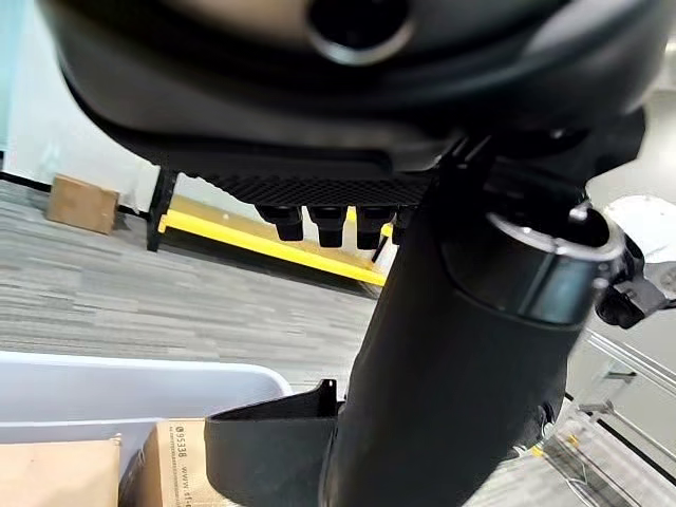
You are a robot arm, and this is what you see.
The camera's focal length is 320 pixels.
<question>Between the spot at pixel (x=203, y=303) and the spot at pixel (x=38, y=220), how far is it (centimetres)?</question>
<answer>85.2</answer>
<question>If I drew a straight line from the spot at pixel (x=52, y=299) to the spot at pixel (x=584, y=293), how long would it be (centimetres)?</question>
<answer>146.4</answer>
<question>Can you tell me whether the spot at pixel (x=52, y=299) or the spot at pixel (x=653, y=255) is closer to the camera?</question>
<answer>spot at pixel (x=653, y=255)</answer>
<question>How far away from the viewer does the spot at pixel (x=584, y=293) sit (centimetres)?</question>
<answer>5.6</answer>
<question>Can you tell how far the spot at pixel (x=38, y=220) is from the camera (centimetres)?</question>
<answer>146.8</answer>
